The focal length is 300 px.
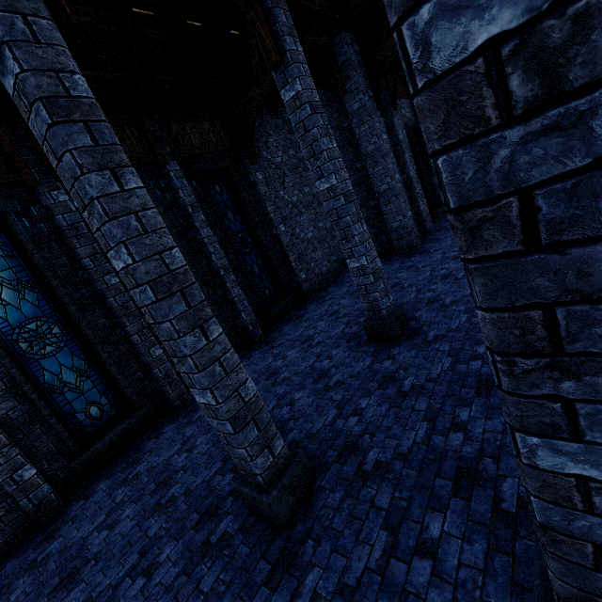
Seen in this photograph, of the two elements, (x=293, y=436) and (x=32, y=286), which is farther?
(x=32, y=286)

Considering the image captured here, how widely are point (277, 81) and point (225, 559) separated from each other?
709 cm

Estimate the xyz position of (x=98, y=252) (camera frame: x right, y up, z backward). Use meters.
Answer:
(-4.51, 1.08, -6.70)

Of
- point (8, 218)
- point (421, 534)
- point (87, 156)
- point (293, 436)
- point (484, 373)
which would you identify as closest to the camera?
point (87, 156)

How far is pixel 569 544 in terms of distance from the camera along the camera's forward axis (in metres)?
1.44

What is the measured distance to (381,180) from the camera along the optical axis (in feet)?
37.4

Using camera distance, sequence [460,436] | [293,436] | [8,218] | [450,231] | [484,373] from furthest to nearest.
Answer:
[450,231]
[8,218]
[293,436]
[484,373]
[460,436]

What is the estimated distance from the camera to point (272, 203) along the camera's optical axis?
10922 mm

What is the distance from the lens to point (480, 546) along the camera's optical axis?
103 inches

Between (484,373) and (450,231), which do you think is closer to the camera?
(484,373)

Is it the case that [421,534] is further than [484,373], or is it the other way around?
[484,373]

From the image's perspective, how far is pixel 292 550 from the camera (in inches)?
128

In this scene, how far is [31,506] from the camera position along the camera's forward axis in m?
5.42

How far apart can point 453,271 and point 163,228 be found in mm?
7903

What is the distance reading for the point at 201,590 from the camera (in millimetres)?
3258

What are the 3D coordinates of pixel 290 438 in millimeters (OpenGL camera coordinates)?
(-176, -2241, -4895)

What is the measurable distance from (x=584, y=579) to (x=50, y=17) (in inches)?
206

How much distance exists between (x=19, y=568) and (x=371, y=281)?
755 centimetres

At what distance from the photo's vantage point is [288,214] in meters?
11.6

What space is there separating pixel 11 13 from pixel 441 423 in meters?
5.82

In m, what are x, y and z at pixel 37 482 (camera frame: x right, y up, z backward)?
(-4.83, -3.32, -5.52)

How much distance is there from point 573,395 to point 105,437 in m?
7.91

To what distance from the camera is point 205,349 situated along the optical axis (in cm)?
311
